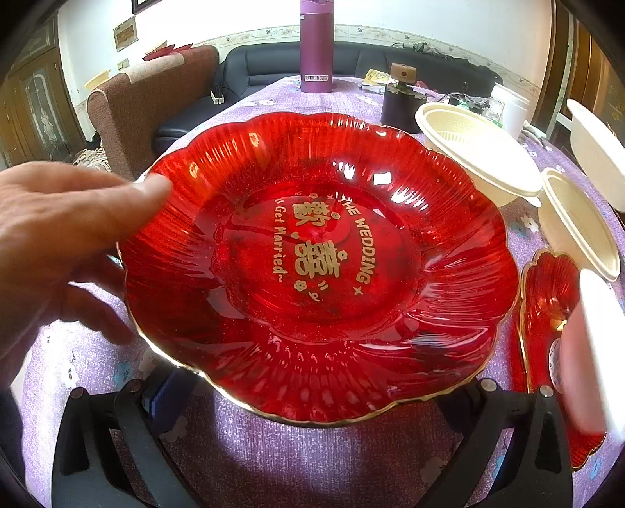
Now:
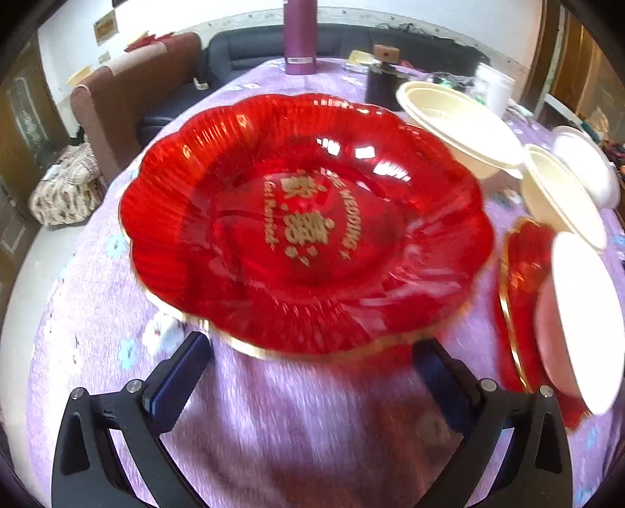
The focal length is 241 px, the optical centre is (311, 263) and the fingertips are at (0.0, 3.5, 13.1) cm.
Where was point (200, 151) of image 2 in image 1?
[209, 169]
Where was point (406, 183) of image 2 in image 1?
[424, 213]
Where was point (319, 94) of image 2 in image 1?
[335, 114]
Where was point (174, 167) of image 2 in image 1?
[180, 186]
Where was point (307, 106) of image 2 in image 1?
[322, 126]
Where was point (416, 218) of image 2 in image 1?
[434, 251]
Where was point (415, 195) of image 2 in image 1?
[433, 225]
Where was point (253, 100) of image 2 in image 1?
[267, 117]
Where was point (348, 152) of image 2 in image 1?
[364, 177]
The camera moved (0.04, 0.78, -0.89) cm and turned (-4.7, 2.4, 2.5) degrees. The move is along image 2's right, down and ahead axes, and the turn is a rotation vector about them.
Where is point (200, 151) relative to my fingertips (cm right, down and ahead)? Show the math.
Match in image 1: (209, 169)
Lens distortion: too large to triangulate
Depth by eye ~ 14.0 cm
Right of the camera ~ -7.7 cm
Down from the camera ~ -7.7 cm
Offset = (right, down, depth) - fingertips = (-7.7, -7.7, 14.0) - (0.0, 3.5, 13.1) = (-7.7, -11.2, 0.9) cm
Would closing now pinch that exact spot? no
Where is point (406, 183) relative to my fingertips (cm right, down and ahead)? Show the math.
Match in image 1: (424, 213)
Lens distortion: small
With the camera's turn undone = (424, 213) rotated by (4.7, -2.4, -2.5) degrees = (411, 188)
Shift in x = 411 - 406 = 5 px, too small to triangulate
Depth by eye ~ 15.2 cm
Right of the camera ~ 6.6 cm
Down from the camera ~ -5.5 cm
Offset = (right, down, depth) - fingertips = (6.6, -5.5, 15.2) - (0.0, 3.5, 13.1) = (6.6, -9.0, 2.1) cm
Would closing now pinch that exact spot? no
